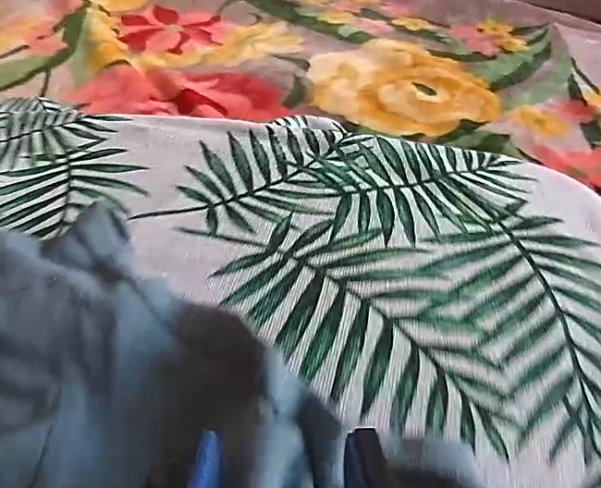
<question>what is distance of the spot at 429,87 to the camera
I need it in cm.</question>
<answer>87.6cm.</answer>
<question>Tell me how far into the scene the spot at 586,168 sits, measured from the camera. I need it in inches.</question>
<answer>The depth is 28.9in.</answer>
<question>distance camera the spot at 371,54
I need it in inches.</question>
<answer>It's roughly 37.4in from the lens.</answer>
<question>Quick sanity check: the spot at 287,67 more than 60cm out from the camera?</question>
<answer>Yes.</answer>
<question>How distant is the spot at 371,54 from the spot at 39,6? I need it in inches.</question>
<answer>Around 27.8in, point to point.</answer>
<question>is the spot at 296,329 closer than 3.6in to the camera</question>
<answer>No.</answer>
